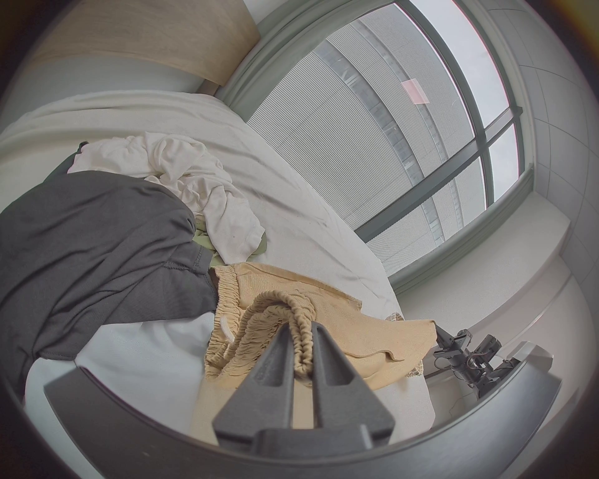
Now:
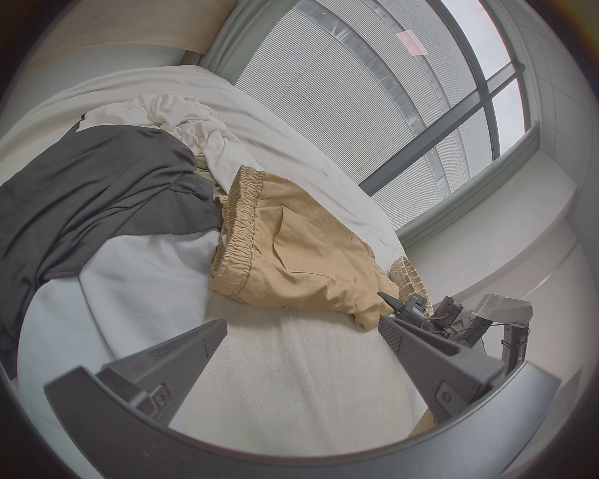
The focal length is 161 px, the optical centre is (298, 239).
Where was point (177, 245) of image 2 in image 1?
[170, 328]
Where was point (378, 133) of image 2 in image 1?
[378, 182]
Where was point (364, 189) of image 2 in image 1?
[361, 235]
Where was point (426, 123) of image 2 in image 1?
[423, 170]
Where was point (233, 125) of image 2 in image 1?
[239, 171]
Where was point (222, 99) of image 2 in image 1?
[232, 139]
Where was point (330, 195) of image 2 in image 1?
[328, 250]
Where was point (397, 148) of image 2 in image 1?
[395, 197]
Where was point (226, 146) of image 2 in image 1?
[228, 205]
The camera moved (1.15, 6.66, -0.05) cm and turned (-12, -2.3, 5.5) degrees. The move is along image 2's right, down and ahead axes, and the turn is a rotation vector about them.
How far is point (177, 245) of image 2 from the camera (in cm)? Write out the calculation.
In image 1: (170, 328)
Lens distortion: too large to triangulate
Depth ≈ 13.8 cm
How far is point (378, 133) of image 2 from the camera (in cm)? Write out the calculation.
In image 1: (378, 182)
Lens distortion: too large to triangulate
Depth ≈ 105.6 cm
